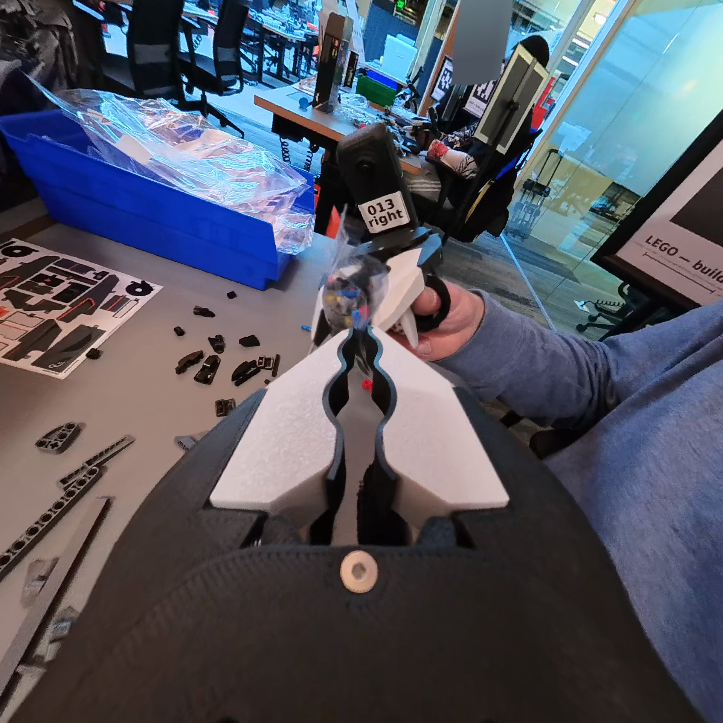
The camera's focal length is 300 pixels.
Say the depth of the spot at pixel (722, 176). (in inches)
Depth: 15.9 in.
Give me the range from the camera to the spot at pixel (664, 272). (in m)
Close to 0.466 m.
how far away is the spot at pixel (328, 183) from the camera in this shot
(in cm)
Somewhere near 151.8 cm.
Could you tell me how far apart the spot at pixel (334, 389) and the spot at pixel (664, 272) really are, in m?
0.618 m or so.
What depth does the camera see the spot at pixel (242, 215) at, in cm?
The depth is 33.3 cm.
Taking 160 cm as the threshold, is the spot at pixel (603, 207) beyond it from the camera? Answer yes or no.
yes
